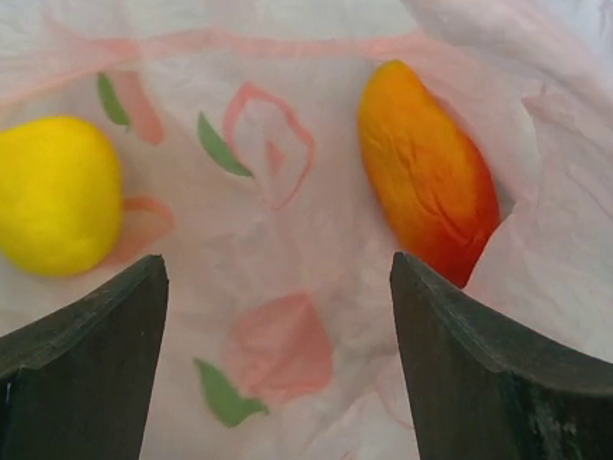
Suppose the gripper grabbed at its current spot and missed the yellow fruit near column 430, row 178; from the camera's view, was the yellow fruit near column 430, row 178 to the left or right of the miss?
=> right
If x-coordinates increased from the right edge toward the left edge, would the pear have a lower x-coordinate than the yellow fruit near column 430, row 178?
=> no
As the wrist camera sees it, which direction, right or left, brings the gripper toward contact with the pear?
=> left
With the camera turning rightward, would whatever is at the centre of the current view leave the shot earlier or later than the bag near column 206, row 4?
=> later
